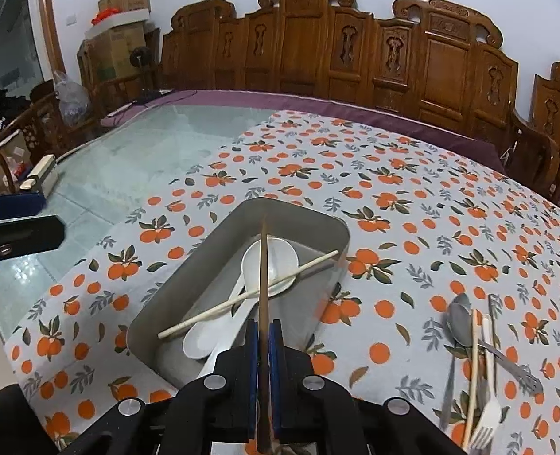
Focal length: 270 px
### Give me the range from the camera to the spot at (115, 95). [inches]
Looking through the camera, the spot at (115, 95) is about 54.7 inches away.

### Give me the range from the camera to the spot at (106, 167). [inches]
Looking through the camera, the spot at (106, 167) is about 20.9 inches away.

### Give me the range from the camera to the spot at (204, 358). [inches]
Looking through the camera, the spot at (204, 358) is about 7.6 inches away.

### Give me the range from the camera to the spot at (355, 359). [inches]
Looking through the camera, the spot at (355, 359) is about 8.3 inches away.

